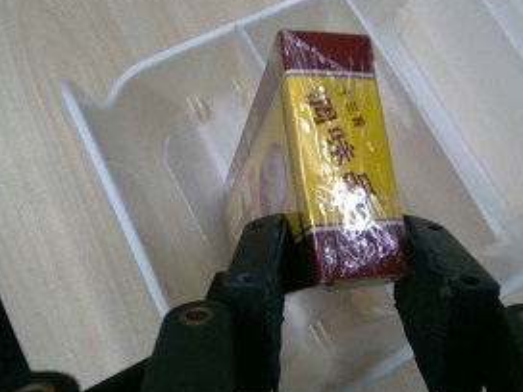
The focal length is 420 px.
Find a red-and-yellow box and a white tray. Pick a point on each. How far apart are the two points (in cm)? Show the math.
Red-and-yellow box: at (312, 168), depth ≈ 8.7 cm
White tray: at (516, 106), depth ≈ 20.9 cm
Gap in the image plane ≈ 11.5 cm
Depth gap = 20.9 − 8.7 = 12.2 cm
Total distance = √(gap in the image plane² + depth gap²) = √(11.5² + 12.2²) = 16.8 cm
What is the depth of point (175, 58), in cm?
17.7
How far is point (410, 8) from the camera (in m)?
0.229
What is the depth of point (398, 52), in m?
0.239
